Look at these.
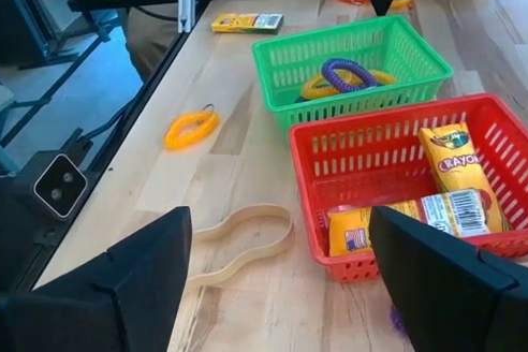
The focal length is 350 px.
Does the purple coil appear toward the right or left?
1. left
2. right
2.
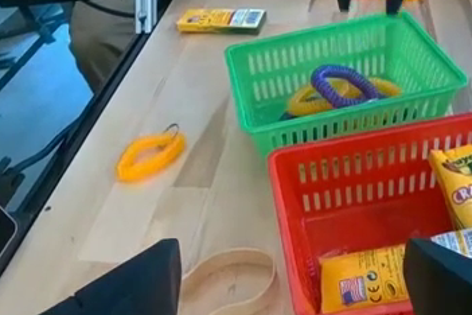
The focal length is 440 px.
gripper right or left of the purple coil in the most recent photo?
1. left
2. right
1.
